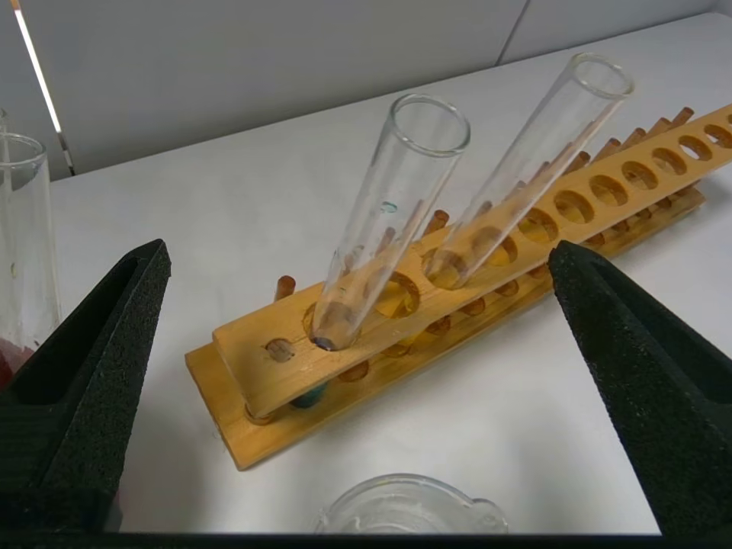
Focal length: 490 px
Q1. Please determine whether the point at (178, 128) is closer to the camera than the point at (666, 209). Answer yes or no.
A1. yes

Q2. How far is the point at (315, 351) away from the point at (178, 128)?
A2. 24.0 cm

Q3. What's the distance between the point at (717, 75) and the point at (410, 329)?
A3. 58.5 cm

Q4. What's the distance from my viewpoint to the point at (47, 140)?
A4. 29.1 cm

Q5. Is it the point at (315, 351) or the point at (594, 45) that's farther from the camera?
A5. the point at (594, 45)

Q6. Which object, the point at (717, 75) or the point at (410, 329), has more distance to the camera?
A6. the point at (717, 75)

